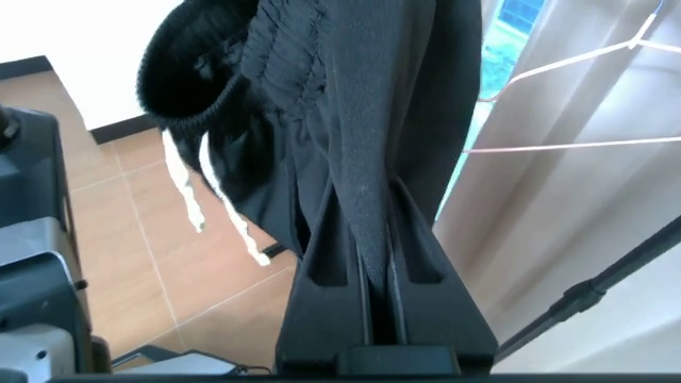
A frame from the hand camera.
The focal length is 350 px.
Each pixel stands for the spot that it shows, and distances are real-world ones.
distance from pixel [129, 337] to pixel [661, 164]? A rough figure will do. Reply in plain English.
It comes to 1.4 meters.
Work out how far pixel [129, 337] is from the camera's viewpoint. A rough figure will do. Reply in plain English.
Its depth is about 1.1 meters.
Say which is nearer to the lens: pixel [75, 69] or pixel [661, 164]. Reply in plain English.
pixel [661, 164]
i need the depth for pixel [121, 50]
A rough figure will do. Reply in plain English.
1.5 meters or so.
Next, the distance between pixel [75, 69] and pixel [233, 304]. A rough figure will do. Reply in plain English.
approx 1.2 meters
